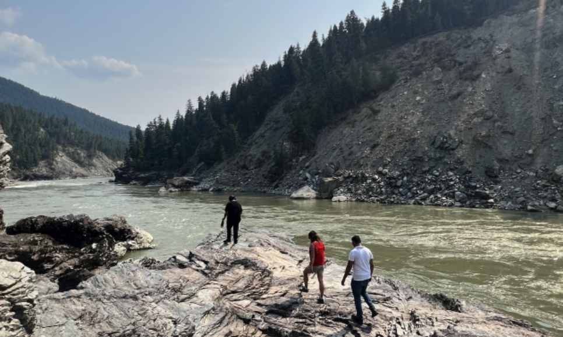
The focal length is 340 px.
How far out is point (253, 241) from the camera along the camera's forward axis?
14.1 metres

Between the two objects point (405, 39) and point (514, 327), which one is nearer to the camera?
point (514, 327)

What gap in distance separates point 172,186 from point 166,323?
5848 cm

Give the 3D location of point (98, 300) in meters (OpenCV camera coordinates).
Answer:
(-4.22, 3.04, 7.85)

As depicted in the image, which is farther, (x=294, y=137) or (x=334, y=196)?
(x=294, y=137)

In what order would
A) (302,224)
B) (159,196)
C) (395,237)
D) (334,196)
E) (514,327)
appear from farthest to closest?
(159,196)
(334,196)
(302,224)
(395,237)
(514,327)

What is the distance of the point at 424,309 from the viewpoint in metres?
8.83

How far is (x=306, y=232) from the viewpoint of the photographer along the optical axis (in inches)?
913

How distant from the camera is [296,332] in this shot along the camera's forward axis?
7703mm

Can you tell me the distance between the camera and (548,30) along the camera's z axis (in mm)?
48656

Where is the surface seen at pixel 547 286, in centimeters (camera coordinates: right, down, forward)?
(949, 421, 1214)

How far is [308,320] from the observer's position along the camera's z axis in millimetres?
8188

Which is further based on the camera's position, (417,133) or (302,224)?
(417,133)

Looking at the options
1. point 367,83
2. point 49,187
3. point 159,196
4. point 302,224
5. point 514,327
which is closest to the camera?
point 514,327

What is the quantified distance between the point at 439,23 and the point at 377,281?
73.4 m

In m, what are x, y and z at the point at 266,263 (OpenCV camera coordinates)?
(-0.51, 3.25, 11.61)

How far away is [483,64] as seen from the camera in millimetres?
49719

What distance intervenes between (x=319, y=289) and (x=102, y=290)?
5648mm

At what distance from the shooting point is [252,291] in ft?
31.2

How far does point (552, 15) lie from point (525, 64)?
11.7 metres

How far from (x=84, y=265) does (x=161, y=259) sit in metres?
3.36

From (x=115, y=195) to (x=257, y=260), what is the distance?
47.6 meters

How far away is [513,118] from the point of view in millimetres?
40812
